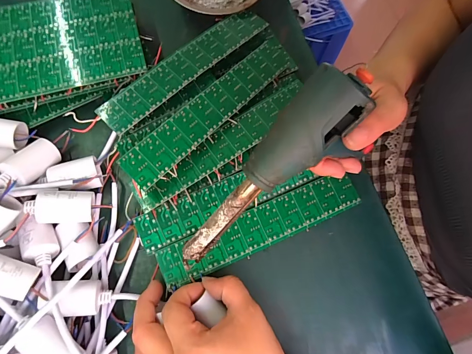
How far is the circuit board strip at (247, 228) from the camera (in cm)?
28.5
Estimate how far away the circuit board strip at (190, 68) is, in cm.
30.2
